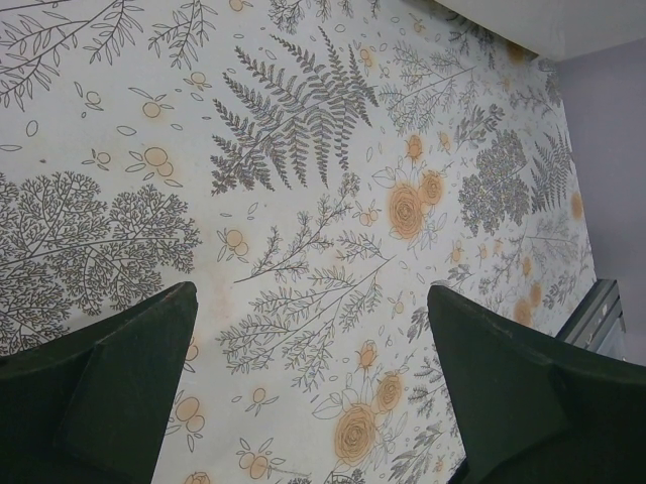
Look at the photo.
checking depth order, the cloth at (x=303, y=151) or the surface at (x=443, y=293) nearer the camera?

surface at (x=443, y=293)

checking depth order, the surface at (x=420, y=29) or the surface at (x=92, y=448) nearer the camera?

surface at (x=92, y=448)

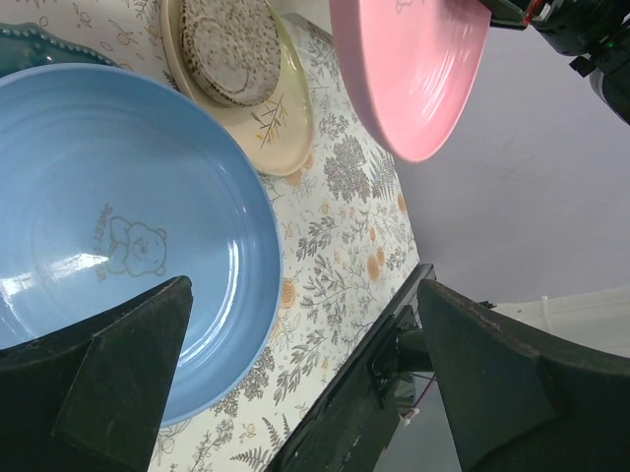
checking depth order, the speckled grey plate at (x=231, y=44) or the surface at (x=153, y=440) nearer the camera?

surface at (x=153, y=440)

checking depth order, the surface at (x=568, y=321) or the surface at (x=461, y=251) nearer the camera?

surface at (x=568, y=321)

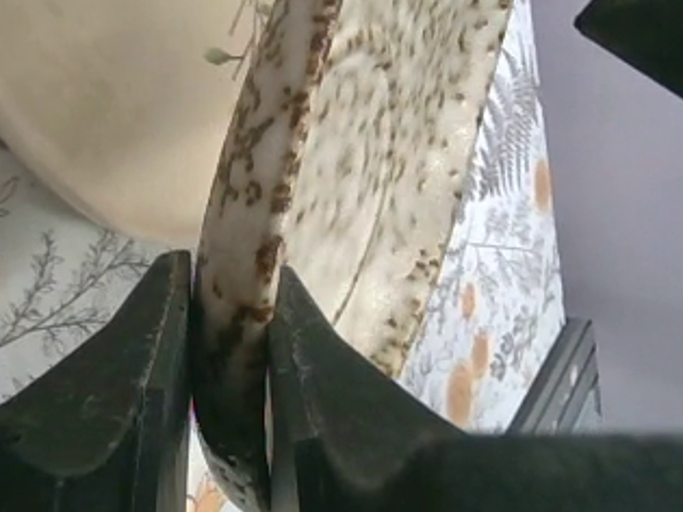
checking depth order, the surface at (x=213, y=504) or the brown-speckled white plate at (x=384, y=83) nearer the camera?

brown-speckled white plate at (x=384, y=83)

checking depth order, the surface at (x=194, y=372) or the surface at (x=480, y=296) nearer the camera?

surface at (x=194, y=372)

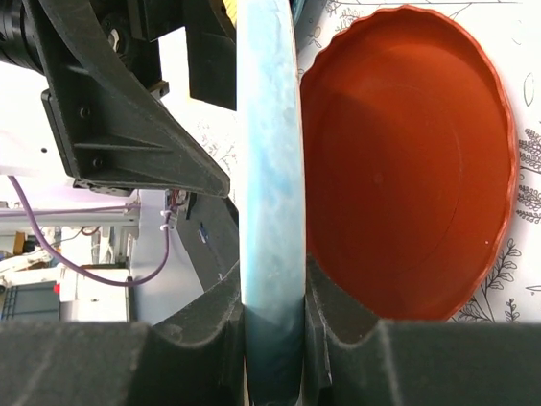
checking depth order, the surface at (x=303, y=287) or the red-brown plate at (x=406, y=156) nearer the camera?

surface at (x=303, y=287)

checking depth order, the surface at (x=37, y=204) or the surface at (x=24, y=116) nearer the camera?

surface at (x=24, y=116)

